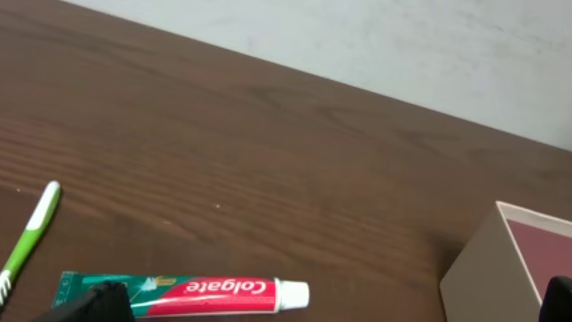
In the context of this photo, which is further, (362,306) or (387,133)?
(387,133)

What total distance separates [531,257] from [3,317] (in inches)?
13.27

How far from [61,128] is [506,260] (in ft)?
1.18

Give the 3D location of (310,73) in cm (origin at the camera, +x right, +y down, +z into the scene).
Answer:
(3.6, -12.4, 61.1)

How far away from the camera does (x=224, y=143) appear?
42.5cm

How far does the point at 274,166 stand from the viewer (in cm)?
41.4

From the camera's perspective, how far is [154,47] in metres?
0.55

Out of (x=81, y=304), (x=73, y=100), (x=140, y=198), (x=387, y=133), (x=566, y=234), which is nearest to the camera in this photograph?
(x=81, y=304)

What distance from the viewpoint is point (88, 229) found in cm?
30.4

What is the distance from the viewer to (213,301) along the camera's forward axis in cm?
26.0

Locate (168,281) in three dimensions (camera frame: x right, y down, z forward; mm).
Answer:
(-69, 71, 265)

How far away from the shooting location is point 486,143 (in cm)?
58.5

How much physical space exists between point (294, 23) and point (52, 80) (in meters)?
0.30

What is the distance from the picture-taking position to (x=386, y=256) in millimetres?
352

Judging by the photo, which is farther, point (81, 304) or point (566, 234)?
point (566, 234)

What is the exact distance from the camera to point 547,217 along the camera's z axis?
0.29 m

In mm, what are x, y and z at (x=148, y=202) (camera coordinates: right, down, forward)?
(-103, 31, 338)

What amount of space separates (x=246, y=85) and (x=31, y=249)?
12.39 inches

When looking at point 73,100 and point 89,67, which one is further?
point 89,67

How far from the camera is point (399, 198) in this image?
1.384 ft

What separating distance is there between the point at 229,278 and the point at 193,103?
0.25 metres

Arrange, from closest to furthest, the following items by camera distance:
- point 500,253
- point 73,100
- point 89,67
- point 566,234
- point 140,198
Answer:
point 500,253 < point 566,234 < point 140,198 < point 73,100 < point 89,67

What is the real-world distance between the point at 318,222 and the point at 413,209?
10.7 cm
